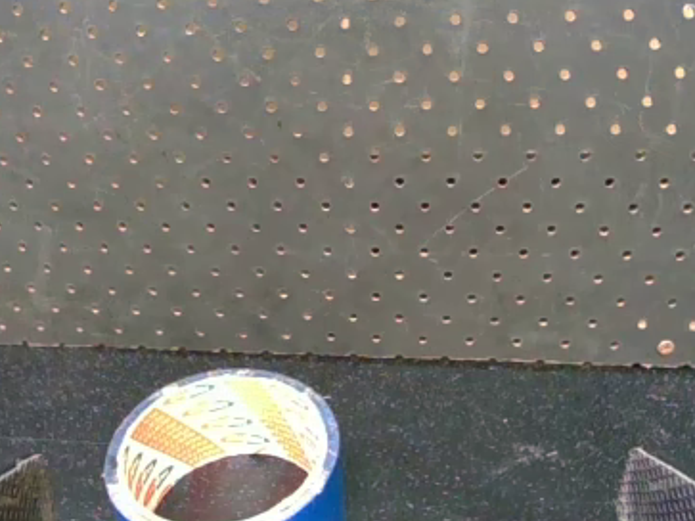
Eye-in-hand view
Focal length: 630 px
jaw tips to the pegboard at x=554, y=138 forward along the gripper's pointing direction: 22.6 centimetres
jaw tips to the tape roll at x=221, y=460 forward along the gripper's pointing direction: 14.9 centimetres
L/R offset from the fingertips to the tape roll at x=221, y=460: 5.9 centimetres left
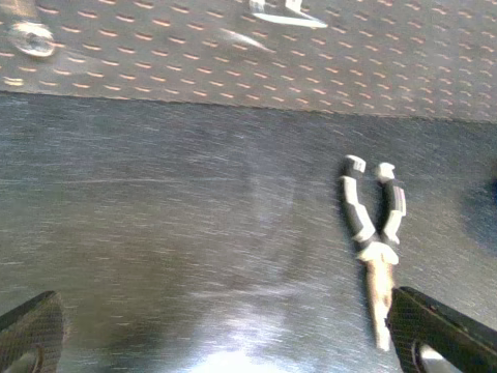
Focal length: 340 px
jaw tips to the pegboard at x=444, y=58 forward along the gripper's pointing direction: 27.7 centimetres
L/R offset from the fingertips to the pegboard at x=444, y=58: 19.4 centimetres right
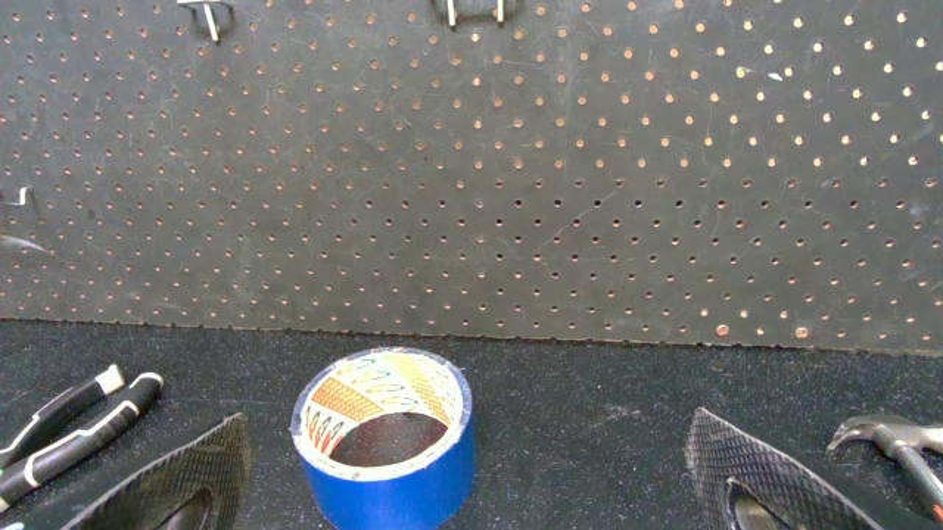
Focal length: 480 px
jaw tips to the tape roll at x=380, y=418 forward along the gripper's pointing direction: 14.9 centimetres
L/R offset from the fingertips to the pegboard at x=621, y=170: 9.2 centimetres right
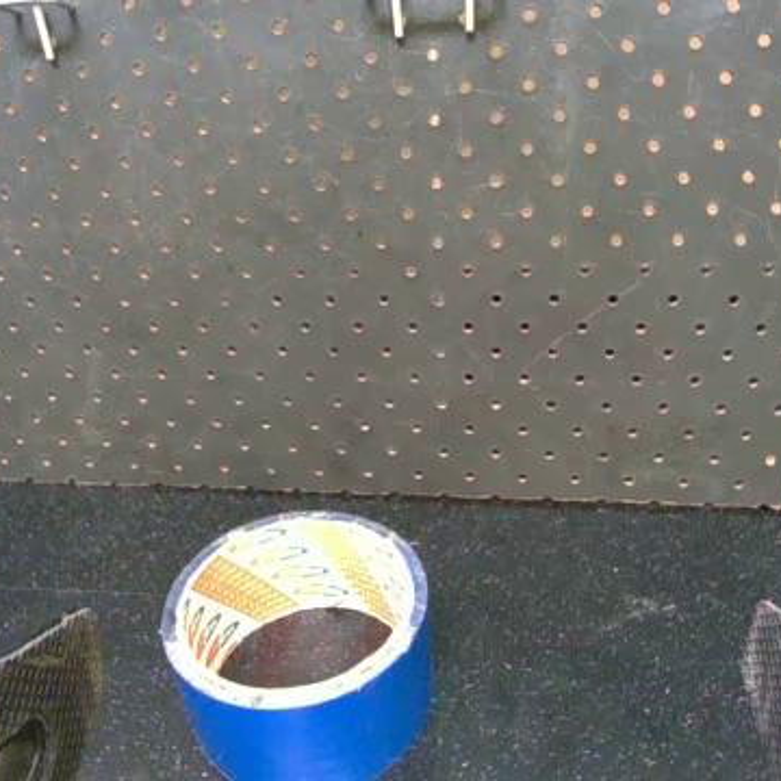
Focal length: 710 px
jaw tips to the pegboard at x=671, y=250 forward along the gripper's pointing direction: 22.6 centimetres
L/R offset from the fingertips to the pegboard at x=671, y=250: 10.2 centimetres right
